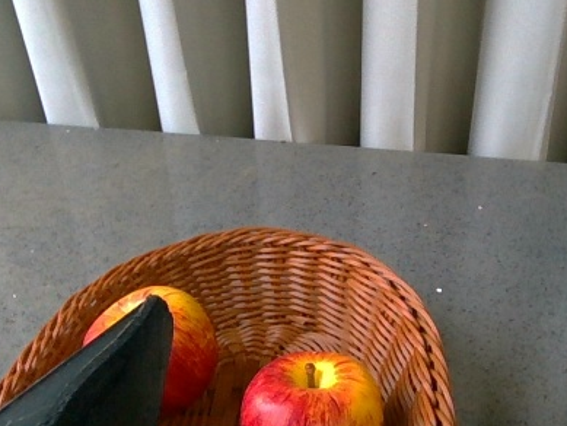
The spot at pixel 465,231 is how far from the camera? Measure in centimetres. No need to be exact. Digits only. 53
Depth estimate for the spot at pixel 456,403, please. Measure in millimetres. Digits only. 369
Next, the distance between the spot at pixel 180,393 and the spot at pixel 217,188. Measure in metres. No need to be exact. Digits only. 0.31
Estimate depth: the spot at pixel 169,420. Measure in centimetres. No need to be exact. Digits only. 35
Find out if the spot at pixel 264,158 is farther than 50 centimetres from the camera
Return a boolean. True
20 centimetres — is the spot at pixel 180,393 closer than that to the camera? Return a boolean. False
